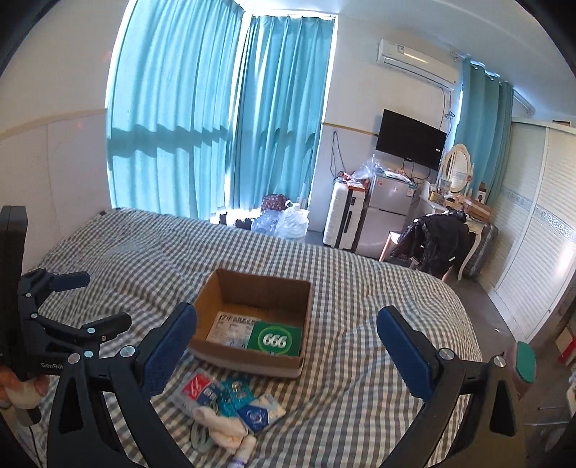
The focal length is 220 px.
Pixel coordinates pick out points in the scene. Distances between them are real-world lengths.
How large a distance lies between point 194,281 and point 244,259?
6.54 inches

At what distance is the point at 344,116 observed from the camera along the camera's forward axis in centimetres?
186.7

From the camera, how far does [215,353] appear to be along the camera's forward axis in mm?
331

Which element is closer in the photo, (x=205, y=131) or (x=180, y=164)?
(x=180, y=164)

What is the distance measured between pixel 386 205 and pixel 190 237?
1684 mm

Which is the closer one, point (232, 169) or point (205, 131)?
point (205, 131)

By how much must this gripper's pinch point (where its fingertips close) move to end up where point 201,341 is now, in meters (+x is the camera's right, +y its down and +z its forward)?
(-0.143, 0.125, 0.191)

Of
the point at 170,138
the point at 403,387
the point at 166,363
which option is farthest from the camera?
the point at 170,138

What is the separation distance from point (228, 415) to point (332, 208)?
6.015 feet

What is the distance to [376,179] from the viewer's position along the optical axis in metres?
1.760

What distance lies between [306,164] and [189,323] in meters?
2.340

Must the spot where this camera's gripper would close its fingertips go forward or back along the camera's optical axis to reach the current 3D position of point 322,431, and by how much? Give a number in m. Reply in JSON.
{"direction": "forward", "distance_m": 0.121}

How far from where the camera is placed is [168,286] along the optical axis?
0.503m

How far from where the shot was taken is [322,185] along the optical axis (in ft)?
7.298

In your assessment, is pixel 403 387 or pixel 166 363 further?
pixel 403 387

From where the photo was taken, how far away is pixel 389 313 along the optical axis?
0.093 m

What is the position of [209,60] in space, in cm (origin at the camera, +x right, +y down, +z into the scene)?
(-61.6, -142.8, 122.6)

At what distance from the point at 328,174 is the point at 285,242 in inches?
64.01

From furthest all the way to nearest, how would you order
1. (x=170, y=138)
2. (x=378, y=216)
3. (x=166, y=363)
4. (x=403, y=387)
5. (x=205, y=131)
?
1. (x=378, y=216)
2. (x=205, y=131)
3. (x=170, y=138)
4. (x=403, y=387)
5. (x=166, y=363)

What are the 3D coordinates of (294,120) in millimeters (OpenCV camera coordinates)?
(71, -1265, 2067)

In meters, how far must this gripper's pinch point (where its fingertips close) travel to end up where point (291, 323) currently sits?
0.386

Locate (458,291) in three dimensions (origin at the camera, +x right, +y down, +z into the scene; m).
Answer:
(1.727, 0.498, 1.723)

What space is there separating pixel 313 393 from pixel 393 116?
2217mm

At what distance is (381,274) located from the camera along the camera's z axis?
0.680 metres

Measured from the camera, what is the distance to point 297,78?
1832 millimetres

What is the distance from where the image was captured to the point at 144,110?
0.897 meters

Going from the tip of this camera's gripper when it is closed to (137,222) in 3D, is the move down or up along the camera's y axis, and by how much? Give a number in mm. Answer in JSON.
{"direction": "up", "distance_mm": 118}
